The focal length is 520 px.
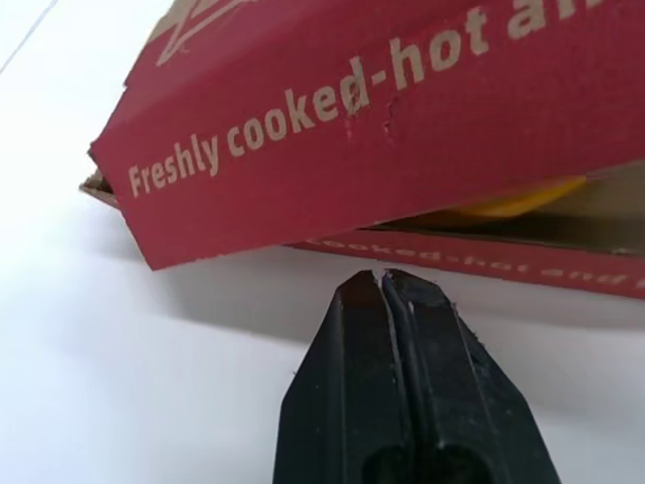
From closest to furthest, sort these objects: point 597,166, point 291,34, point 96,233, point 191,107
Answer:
point 597,166 < point 291,34 < point 191,107 < point 96,233

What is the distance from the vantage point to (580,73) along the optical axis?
6.9cm

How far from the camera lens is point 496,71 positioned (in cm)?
7.5

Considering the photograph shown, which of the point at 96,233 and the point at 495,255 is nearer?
the point at 495,255

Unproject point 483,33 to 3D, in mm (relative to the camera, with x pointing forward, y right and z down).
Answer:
(74, 23, -30)

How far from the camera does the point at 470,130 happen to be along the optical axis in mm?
81

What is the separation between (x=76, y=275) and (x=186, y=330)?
0.051 metres

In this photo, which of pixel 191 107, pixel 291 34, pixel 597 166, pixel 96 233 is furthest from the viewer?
pixel 96 233

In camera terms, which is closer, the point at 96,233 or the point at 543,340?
the point at 543,340

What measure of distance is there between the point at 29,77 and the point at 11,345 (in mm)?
143

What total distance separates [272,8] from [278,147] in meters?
0.029

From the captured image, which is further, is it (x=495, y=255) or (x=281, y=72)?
(x=495, y=255)

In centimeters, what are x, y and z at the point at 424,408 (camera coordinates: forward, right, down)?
(6.0, 1.2, 2.0)

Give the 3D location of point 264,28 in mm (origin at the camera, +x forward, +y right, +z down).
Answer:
(101, -11, -42)

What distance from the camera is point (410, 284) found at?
0.083 metres

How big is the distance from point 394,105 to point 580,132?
1.18 inches

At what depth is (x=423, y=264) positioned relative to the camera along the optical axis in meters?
0.158

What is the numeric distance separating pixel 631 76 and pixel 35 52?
279 mm

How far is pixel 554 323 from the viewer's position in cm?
14.7

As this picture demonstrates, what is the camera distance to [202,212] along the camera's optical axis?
0.444ft

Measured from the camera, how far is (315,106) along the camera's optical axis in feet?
0.321

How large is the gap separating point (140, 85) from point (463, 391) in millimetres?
129

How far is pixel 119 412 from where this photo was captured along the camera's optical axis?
6.14 inches
